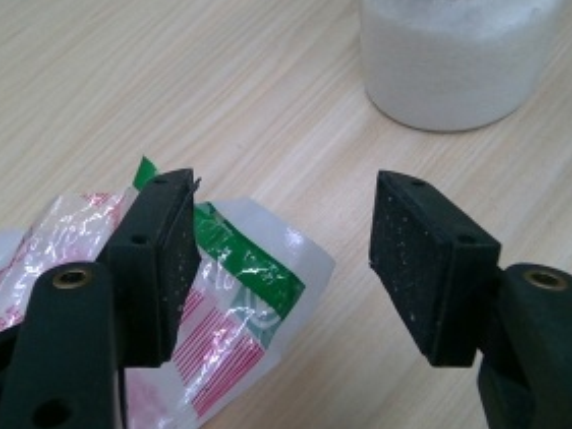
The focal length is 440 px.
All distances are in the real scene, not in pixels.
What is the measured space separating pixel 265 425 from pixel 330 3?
239 mm

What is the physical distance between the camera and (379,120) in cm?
21.8

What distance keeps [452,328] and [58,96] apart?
289 millimetres

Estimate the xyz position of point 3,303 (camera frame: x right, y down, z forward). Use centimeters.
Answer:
(-10.5, 3.3, 15.6)

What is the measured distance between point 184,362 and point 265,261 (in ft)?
0.128

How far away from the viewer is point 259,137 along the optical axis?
0.228 m

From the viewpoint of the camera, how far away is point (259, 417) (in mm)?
162

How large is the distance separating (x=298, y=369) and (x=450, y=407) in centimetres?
5.3

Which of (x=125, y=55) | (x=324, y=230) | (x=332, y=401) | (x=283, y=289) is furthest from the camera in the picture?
(x=125, y=55)

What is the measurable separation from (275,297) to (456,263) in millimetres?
64

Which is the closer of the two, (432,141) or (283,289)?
(283,289)

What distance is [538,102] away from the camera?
205mm

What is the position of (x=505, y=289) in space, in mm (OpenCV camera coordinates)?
(36, 12, 75)

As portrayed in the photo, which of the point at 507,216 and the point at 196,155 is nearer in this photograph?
the point at 507,216

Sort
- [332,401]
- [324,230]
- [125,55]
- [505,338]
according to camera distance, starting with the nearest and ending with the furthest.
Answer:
[505,338] → [332,401] → [324,230] → [125,55]

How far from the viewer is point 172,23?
29.7 cm

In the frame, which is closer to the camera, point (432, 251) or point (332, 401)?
point (432, 251)

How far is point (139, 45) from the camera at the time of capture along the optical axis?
0.292m

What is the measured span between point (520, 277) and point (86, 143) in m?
0.244

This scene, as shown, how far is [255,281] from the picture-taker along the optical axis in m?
0.134

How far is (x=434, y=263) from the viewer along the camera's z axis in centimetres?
8.1

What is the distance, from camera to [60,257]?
0.162 metres

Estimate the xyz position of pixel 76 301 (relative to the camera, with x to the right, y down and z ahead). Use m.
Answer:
(-0.032, 0.013, 0.065)
